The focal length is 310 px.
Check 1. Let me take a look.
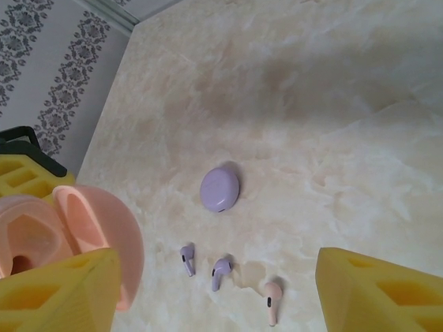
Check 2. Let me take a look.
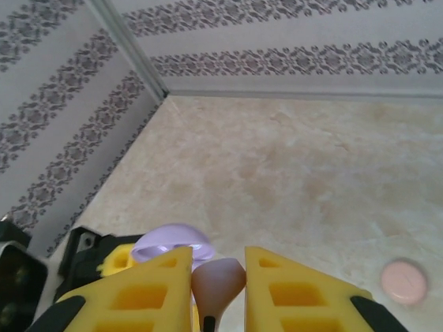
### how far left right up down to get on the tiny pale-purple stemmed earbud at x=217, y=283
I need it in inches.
left by 0.0, down by 0.1

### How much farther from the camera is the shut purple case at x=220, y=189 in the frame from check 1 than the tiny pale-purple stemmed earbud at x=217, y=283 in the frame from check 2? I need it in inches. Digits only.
9.4

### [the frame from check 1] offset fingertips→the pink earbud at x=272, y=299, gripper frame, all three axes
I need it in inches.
right by 1.8, down by 6.1, forward by 4.2

